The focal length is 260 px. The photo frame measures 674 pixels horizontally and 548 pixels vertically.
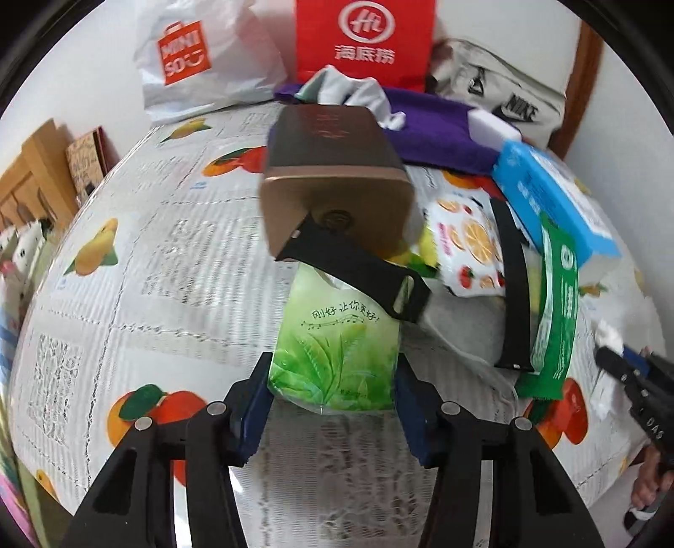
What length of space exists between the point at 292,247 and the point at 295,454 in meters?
0.095

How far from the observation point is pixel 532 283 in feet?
0.443

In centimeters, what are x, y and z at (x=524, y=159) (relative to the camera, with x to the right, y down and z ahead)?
(18.7, -13.1, 17.6)

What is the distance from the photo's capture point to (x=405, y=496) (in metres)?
0.090

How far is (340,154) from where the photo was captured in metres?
0.124

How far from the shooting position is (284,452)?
10.0cm

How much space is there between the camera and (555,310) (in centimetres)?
12.0

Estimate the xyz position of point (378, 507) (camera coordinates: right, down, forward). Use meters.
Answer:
(0.021, 0.099, 0.087)

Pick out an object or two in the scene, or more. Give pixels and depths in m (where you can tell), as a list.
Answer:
- long green packet (555,311)
- orange-slice packet (467,240): 0.131 m
- green tissue pack (335,350): 0.102 m
- blue-topped tissue brick (555,197)
- bronze pouch (333,176): 0.114 m

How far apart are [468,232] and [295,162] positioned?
0.339 ft

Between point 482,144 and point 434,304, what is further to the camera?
point 482,144

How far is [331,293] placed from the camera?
109 millimetres

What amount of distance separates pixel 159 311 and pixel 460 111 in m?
0.503

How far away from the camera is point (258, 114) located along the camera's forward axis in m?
0.303

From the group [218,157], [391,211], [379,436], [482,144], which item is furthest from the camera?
[482,144]

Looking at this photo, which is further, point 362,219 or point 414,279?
point 362,219

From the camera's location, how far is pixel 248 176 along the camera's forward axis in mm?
209

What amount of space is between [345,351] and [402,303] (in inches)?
1.29
